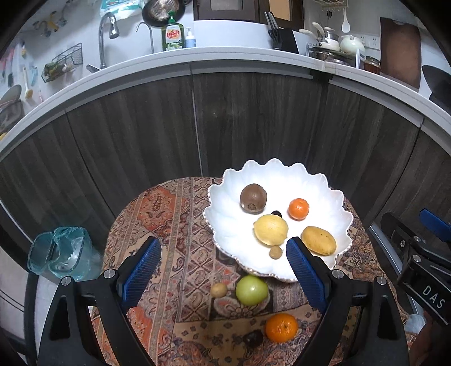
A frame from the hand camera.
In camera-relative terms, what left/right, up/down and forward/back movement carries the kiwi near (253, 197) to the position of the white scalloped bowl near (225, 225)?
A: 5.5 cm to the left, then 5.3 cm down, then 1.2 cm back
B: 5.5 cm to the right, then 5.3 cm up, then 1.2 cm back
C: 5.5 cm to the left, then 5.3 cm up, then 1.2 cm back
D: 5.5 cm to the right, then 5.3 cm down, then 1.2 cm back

A: 5.5 cm to the left, then 5.3 cm down, then 1.2 cm back

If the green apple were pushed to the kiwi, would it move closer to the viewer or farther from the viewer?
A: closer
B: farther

B: farther

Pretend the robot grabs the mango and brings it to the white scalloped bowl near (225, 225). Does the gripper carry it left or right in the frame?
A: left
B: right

A: left

